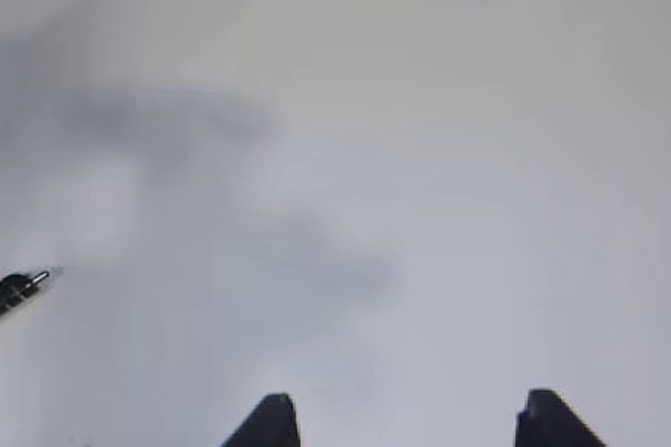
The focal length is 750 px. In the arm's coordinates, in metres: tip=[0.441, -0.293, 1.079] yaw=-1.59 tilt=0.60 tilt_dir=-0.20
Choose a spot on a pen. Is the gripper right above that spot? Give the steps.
Pen: at (14, 289)
Going straight down, the gripper lands at: (328, 388)
Gap right in the picture ≈ -0.164 m
Gap up in the picture ≈ 0.053 m
Picture right, in the arm's axes = (cos(yaw), sin(yaw)) = (cos(-1.59), sin(-1.59)) = (-0.019, -1.000)
Picture up, in the arm's axes = (-sin(yaw), cos(yaw)) = (1.000, -0.019)
Move = gap right × picture right + gap up × picture up = -0.164 × (-0.019, -1.000) + 0.053 × (1.000, -0.019) = (0.056, 0.163) m
Goal = tip + move = (0.441, -0.293) + (0.056, 0.163) = (0.497, -0.130) m
Length of the move = √(0.056² + 0.163²) = 0.172 m
Lined up (within 0.02 m)? 0.172 ≥ 0.02, so no
